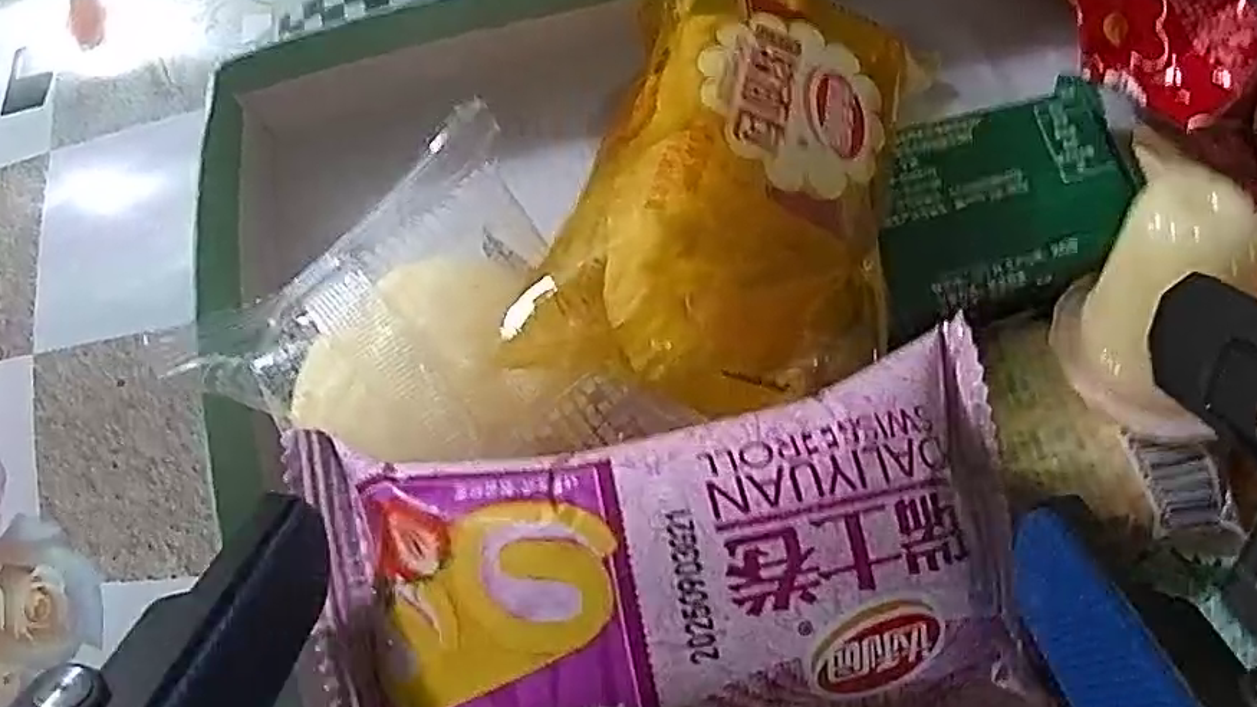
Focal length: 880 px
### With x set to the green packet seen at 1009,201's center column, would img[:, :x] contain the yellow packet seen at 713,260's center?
yes

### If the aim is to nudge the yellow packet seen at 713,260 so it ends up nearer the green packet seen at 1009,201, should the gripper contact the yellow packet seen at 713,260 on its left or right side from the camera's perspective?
left

